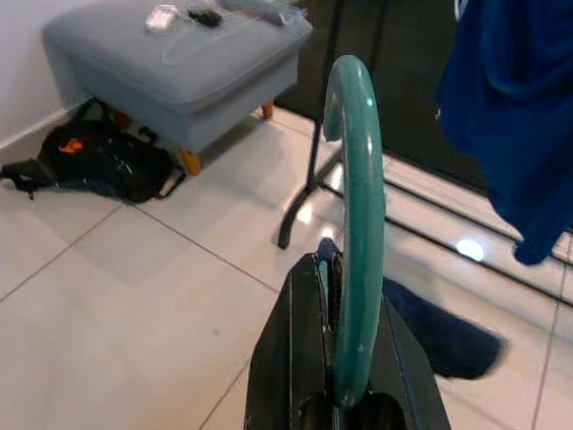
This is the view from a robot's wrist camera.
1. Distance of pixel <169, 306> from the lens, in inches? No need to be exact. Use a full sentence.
From the viewpoint of this photo, pixel <169, 306> is 37 in away.
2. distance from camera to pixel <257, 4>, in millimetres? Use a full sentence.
Relative to the camera, pixel <257, 4> sits at a depth of 1123 mm.
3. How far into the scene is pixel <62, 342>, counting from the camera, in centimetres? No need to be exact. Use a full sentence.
From where the picture was taken, pixel <62, 342> is about 88 cm away.
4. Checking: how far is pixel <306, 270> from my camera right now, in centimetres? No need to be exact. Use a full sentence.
From where the picture was taken, pixel <306, 270> is about 9 cm away.
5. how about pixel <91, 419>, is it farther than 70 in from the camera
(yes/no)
no
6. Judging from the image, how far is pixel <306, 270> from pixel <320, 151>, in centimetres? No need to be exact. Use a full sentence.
Between pixel <306, 270> and pixel <320, 151>, the distance is 119 cm.
